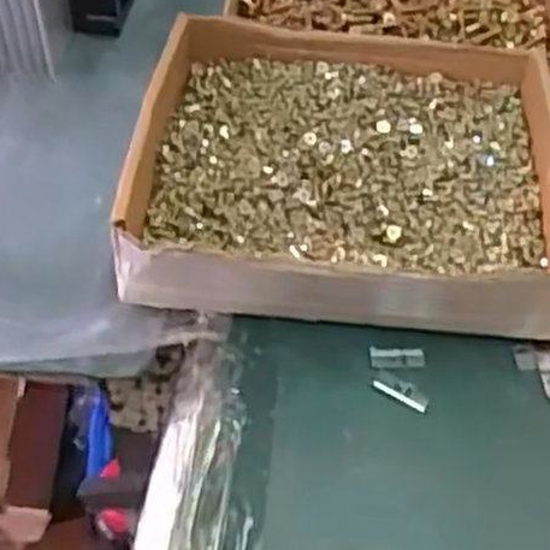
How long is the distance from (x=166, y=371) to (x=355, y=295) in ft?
0.334

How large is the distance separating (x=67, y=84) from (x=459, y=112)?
24.9 cm

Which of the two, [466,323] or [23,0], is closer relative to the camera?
[466,323]

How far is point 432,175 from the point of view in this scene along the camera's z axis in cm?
47.3

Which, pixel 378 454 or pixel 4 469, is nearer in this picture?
pixel 378 454

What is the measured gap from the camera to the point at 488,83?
510mm

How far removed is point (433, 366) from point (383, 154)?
0.422ft

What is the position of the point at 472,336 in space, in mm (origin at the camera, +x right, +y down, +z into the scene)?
(96, 29, 434)

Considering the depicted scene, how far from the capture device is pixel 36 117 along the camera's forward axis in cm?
54.8

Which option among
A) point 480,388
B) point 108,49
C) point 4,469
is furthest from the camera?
point 4,469

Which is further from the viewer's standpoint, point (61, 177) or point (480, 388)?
point (61, 177)

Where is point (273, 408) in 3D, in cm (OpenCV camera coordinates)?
(0.0, 5.9, 41.1)

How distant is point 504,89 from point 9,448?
517 mm

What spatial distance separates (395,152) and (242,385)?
0.524 feet

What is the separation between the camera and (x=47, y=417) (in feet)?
2.593

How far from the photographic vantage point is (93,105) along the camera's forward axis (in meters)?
0.548

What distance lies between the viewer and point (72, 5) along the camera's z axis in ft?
1.960

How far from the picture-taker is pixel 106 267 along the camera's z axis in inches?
18.05

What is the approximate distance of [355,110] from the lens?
0.503 m

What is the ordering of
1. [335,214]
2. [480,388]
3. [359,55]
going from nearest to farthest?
[480,388], [335,214], [359,55]

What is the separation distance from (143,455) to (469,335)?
197 millimetres

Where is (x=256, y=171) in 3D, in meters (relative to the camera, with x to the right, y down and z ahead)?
(-0.009, -0.054, 0.466)

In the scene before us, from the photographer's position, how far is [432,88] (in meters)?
0.510
